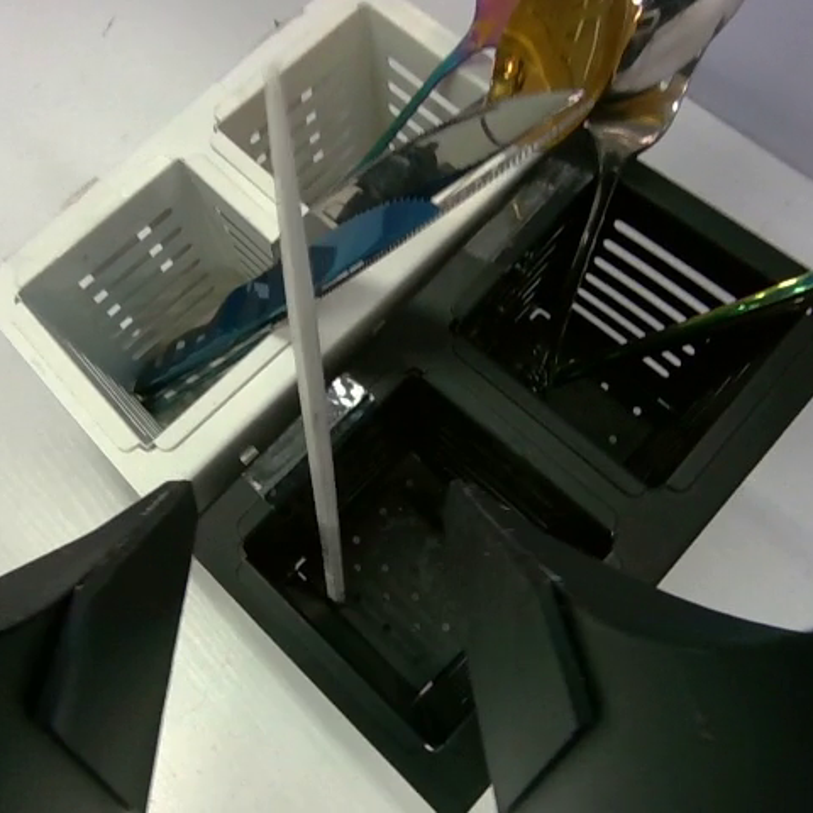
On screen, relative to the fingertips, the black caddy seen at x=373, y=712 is lower.
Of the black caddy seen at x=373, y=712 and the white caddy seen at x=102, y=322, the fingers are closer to the black caddy.
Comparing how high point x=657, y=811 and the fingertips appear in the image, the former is lower.
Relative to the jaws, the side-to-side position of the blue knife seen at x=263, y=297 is 1.7cm to the left.
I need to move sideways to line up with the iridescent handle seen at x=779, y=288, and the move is 13.6cm to the right.
